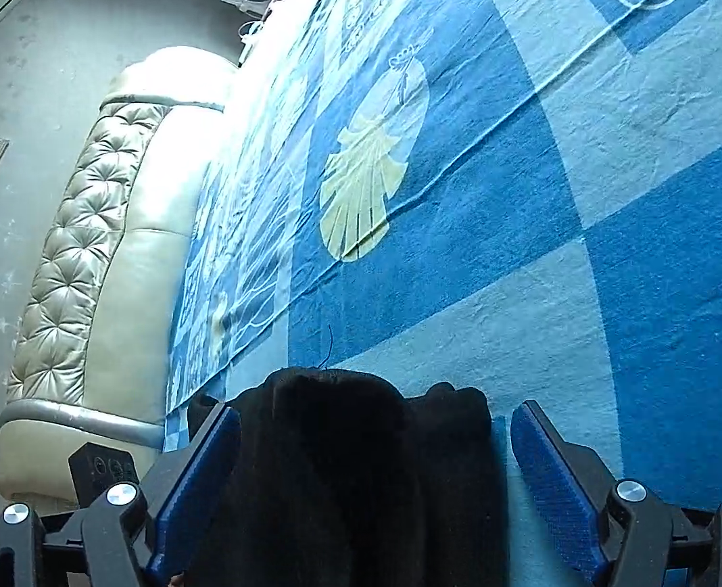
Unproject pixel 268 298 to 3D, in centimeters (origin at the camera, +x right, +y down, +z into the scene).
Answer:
(-8.3, 0.4, 36.6)

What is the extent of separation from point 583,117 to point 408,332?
11.0 cm

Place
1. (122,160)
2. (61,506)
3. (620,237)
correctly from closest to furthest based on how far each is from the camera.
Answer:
(620,237), (61,506), (122,160)

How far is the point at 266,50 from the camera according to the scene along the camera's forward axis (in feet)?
3.382

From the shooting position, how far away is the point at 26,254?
4.015ft

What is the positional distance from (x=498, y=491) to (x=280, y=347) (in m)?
0.224

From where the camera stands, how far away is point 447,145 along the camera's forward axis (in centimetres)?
17.7

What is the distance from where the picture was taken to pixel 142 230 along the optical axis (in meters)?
1.218

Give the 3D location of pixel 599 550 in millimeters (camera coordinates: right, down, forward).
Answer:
(45, 49, 57)

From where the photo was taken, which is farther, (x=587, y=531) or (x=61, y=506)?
(x=61, y=506)

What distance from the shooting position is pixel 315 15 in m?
0.557

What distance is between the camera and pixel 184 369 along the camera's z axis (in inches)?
33.86

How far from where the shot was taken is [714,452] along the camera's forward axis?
0.199 ft

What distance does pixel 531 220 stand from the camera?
12.6 cm

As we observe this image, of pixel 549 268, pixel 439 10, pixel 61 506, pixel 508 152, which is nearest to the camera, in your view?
pixel 549 268

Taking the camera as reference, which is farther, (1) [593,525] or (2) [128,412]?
(2) [128,412]

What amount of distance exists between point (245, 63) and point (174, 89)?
36.1 cm

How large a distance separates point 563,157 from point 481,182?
0.129 ft

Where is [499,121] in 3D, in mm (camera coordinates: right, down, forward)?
(55, -69, 149)

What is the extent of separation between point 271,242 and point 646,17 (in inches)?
14.67

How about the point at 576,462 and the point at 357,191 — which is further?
the point at 357,191

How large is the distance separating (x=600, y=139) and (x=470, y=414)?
9.5cm

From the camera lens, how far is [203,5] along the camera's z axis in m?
2.025
